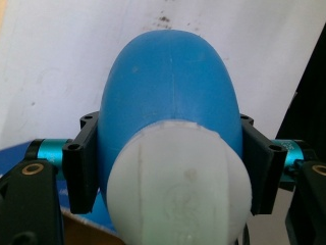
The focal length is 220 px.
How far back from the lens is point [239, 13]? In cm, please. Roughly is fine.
roughly 36 cm
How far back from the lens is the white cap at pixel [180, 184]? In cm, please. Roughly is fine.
roughly 6 cm
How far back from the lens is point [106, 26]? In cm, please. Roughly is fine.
roughly 36 cm
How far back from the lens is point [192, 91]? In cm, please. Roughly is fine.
roughly 8 cm
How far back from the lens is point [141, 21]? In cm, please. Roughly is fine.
roughly 36 cm
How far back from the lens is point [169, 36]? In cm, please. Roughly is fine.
roughly 10 cm
